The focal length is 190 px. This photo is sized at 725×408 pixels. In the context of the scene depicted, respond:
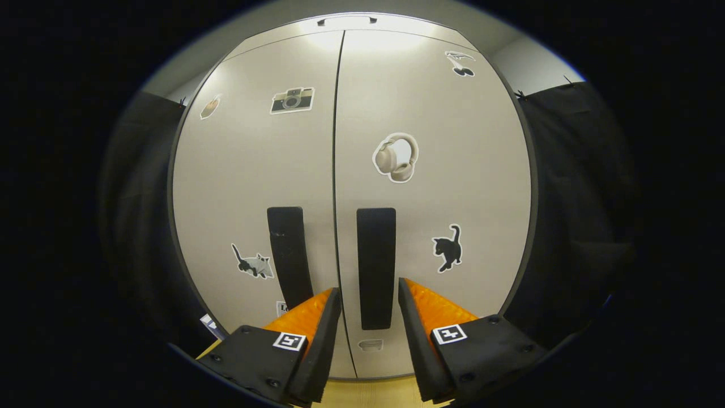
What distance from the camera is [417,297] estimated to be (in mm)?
113

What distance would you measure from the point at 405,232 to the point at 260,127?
0.681ft

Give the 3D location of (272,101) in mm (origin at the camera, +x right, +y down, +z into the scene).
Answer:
(-109, -144, 160)

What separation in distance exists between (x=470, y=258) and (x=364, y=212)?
0.153 metres

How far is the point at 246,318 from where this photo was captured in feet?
0.619

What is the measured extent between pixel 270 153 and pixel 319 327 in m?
0.184

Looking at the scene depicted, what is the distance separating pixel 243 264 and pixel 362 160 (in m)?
0.198

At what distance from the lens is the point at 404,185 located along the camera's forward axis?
175mm

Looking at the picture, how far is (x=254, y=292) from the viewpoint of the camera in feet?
0.597

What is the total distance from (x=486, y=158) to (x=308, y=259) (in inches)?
9.62

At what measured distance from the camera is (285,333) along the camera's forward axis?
68mm

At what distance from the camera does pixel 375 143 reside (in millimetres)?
171

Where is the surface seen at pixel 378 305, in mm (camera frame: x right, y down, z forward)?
(14, 105, 150)

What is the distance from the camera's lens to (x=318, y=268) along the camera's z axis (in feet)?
0.594

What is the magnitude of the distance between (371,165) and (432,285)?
0.559ft

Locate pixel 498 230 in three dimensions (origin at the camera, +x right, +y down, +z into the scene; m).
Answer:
(0.172, 0.033, 0.184)

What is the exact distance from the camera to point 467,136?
17.2cm

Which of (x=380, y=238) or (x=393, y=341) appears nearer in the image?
(x=380, y=238)

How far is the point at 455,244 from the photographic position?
0.183m
